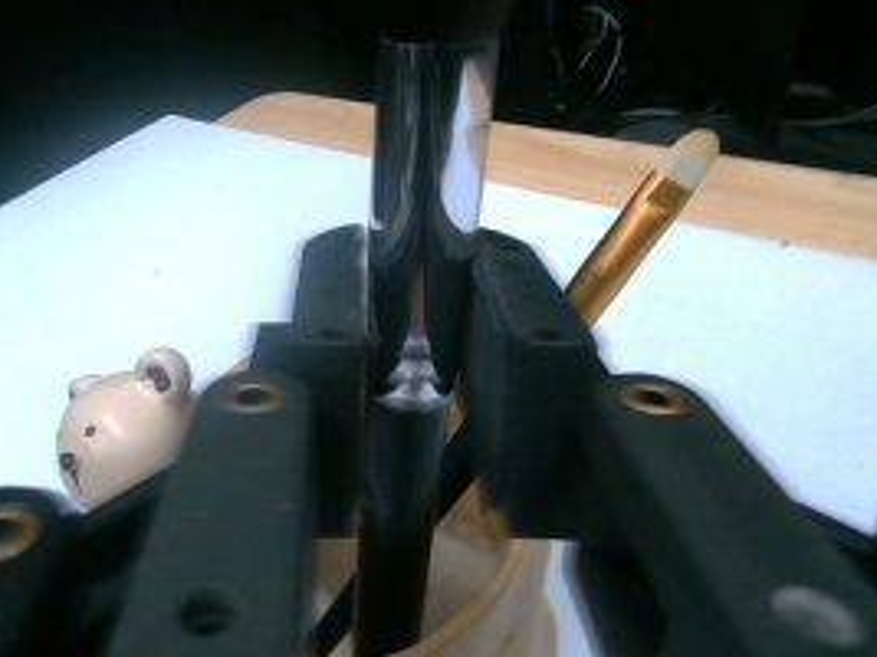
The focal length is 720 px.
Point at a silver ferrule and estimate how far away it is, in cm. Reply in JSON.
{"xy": [435, 77], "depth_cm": 8.1}
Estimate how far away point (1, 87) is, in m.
1.05
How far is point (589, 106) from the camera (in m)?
1.78
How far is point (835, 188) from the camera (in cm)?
33.1
